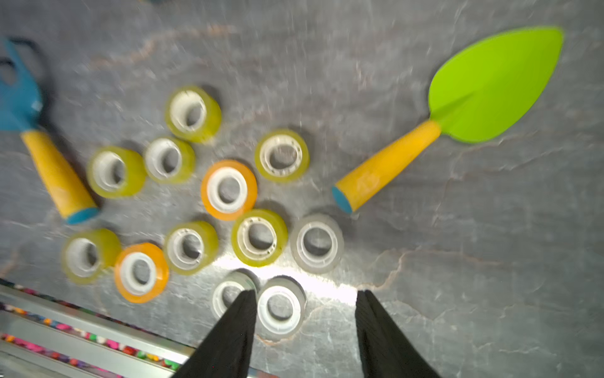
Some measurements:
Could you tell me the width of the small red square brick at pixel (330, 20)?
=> I don't see a small red square brick.
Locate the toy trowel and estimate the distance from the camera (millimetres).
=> (490, 84), 181 mm
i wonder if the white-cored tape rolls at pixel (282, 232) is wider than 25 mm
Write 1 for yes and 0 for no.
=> 1
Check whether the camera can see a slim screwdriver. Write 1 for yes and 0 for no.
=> 0
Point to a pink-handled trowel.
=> This photo doesn't show any pink-handled trowel.
